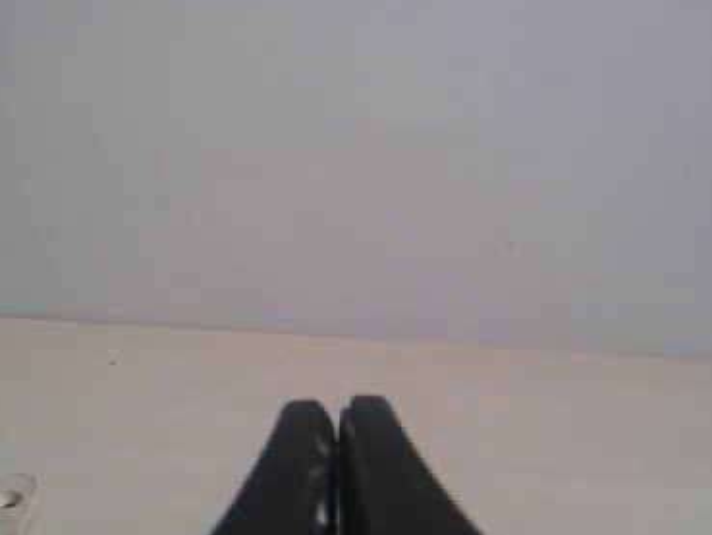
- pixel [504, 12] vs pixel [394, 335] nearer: pixel [504, 12]
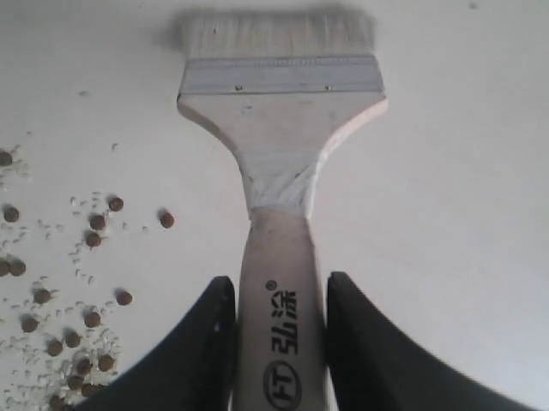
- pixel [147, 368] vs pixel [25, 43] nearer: pixel [147, 368]
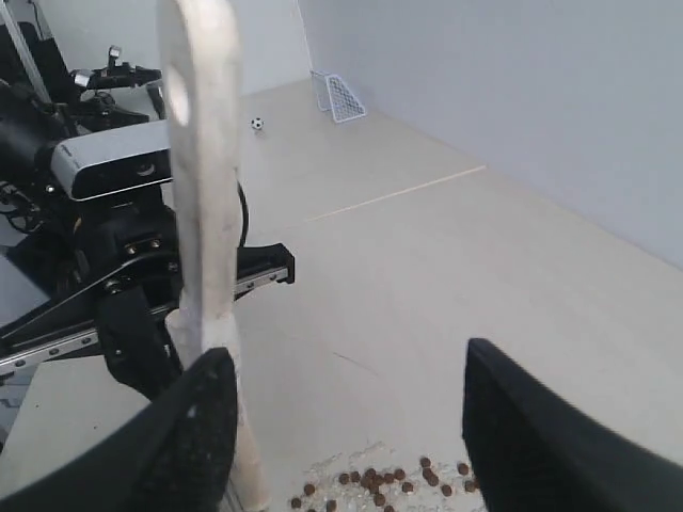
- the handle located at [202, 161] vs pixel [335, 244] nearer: the handle located at [202, 161]
